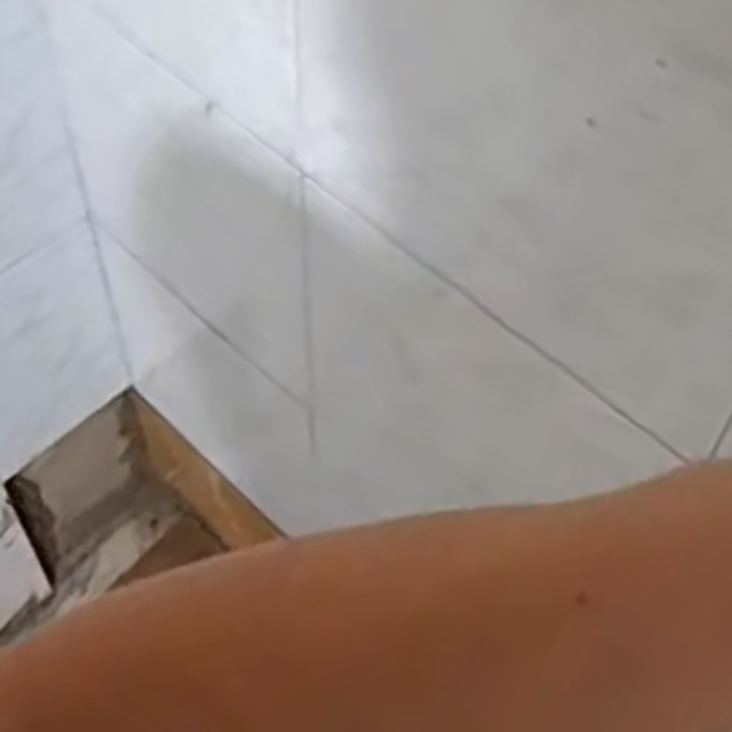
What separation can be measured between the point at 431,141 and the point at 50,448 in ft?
2.811

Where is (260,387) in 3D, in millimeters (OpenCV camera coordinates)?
(-106, 21, 1213)

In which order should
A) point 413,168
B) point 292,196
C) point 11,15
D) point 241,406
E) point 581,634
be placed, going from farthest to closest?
point 241,406 > point 11,15 > point 292,196 > point 413,168 > point 581,634

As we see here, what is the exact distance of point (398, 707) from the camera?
11.82 inches

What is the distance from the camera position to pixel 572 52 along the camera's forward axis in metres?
0.541

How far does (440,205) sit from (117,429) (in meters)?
0.860

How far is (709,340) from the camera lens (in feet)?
1.836

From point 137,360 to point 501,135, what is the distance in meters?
0.831

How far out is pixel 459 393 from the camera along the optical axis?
781 mm

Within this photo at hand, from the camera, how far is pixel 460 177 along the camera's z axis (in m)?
0.660

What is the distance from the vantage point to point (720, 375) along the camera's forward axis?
574mm

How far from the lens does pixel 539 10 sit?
21.18 inches

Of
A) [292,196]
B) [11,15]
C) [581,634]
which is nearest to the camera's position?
[581,634]

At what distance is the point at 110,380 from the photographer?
1366 millimetres

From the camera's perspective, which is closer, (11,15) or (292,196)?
(292,196)

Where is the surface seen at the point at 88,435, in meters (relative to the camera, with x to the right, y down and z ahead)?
(-0.331, 0.083, 1.446)

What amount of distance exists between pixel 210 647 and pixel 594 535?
0.098 metres

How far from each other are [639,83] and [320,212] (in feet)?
1.022

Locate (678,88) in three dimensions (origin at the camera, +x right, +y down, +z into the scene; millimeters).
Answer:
(129, -116, 509)

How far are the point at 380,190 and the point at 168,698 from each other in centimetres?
47.8

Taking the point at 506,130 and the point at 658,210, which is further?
the point at 506,130

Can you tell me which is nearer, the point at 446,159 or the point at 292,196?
the point at 446,159

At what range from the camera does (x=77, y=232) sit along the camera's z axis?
1169mm
